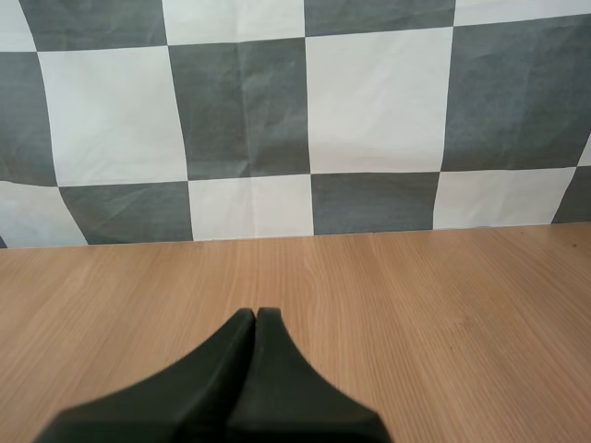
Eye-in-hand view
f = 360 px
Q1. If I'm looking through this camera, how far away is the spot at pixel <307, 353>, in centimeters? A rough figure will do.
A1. Roughly 29 centimeters

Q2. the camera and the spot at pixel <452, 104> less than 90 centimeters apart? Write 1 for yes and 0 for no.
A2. 1

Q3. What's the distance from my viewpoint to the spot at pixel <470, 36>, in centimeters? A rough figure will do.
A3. Roughly 37 centimeters

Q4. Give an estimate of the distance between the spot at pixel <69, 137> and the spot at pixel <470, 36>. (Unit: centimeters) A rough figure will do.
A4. Roughly 47 centimeters

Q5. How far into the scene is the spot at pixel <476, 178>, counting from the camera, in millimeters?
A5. Roughly 433 millimeters

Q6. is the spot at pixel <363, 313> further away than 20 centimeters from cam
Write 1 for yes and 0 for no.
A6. 1

